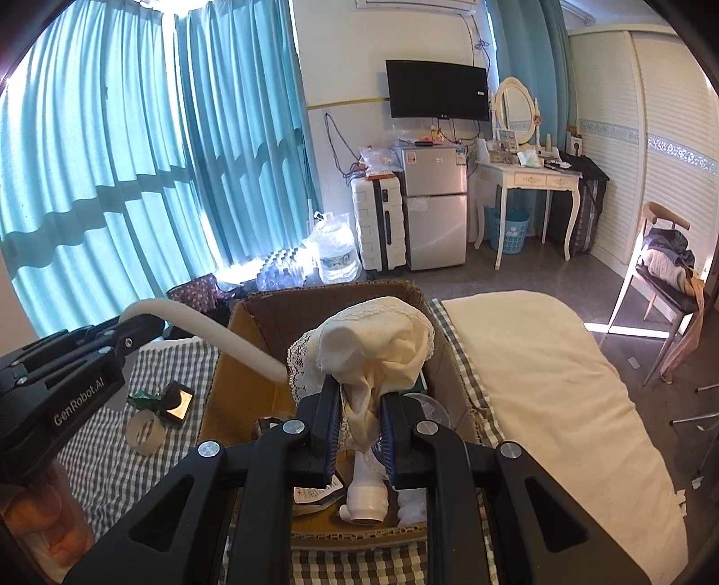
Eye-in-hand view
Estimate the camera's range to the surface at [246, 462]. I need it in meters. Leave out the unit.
0.063
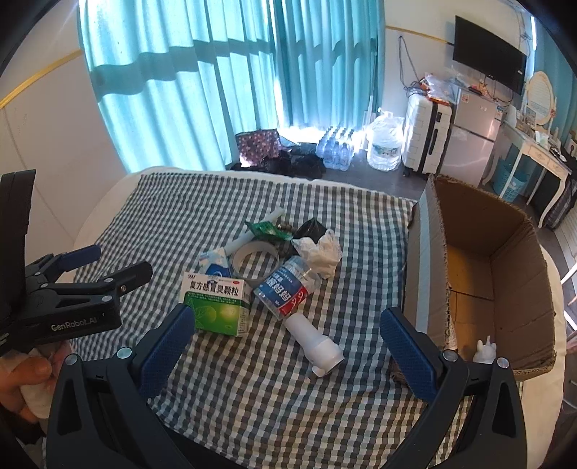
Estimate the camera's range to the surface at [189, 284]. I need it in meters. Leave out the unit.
0.280
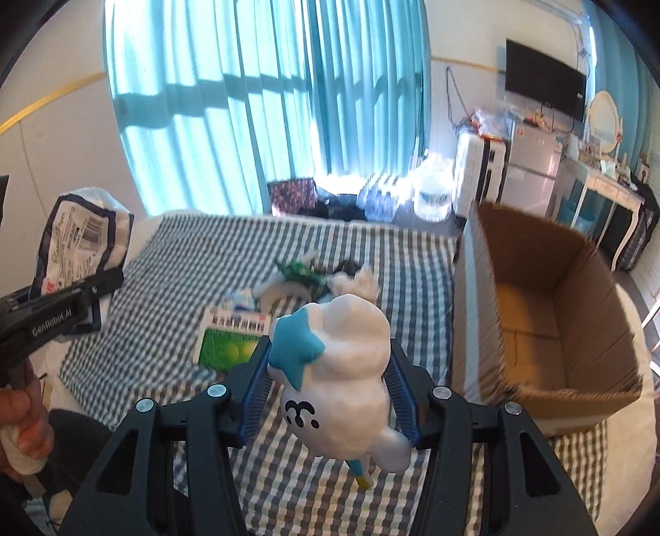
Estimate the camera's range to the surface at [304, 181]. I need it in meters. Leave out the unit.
1.762
